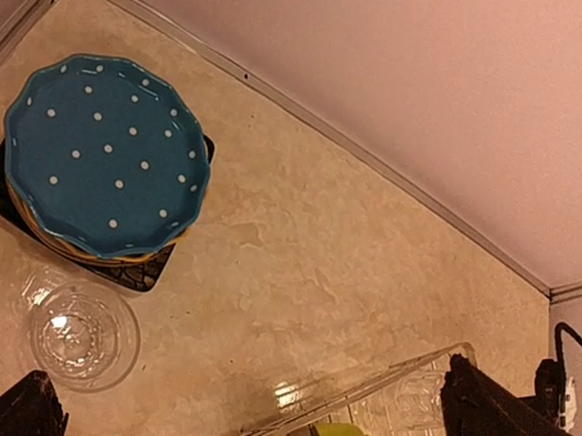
Question: The blue plate located at (107, 159) is how far from the camera?
[A] 58 centimetres
[B] 28 centimetres
[C] 40 centimetres
[D] 83 centimetres
Answer: C

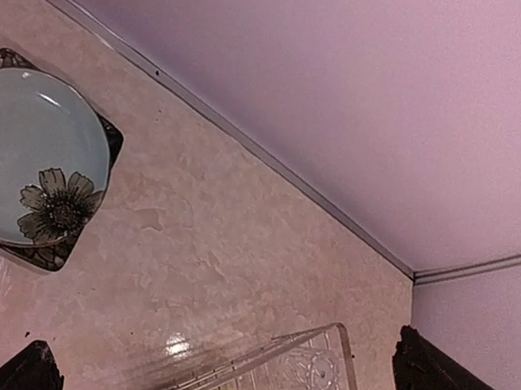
Question: The plate located at (21, 155) is how far from the camera?
[A] 39 centimetres
[B] 78 centimetres
Answer: A

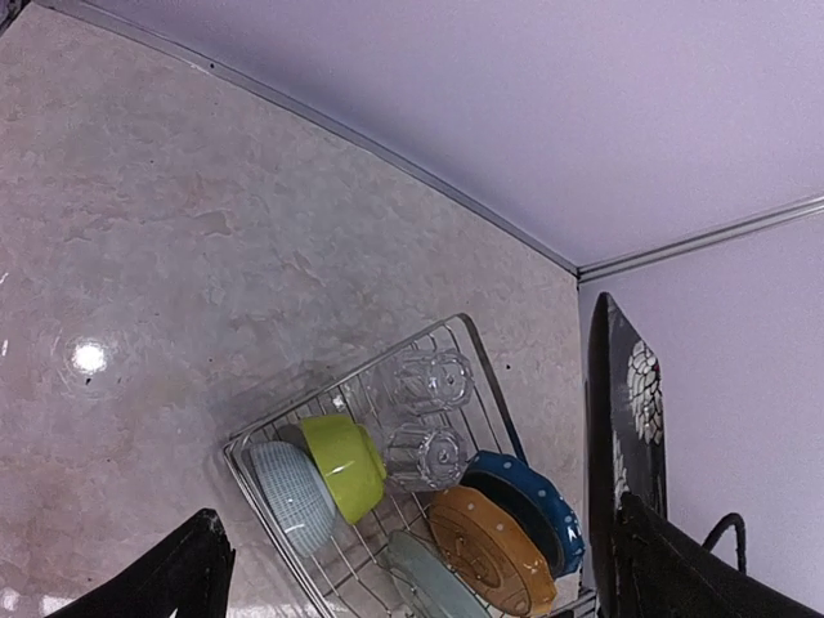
Question: The orange dotted plate located at (482, 541) is how far from the camera?
[A] 42 centimetres
[B] 82 centimetres
Answer: A

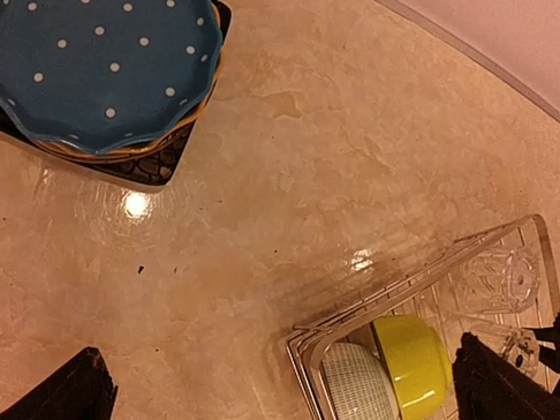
Question: The blue plate located at (98, 32) is how far from the camera?
[A] 20 centimetres
[B] 29 centimetres
[C] 14 centimetres
[D] 42 centimetres
Answer: B

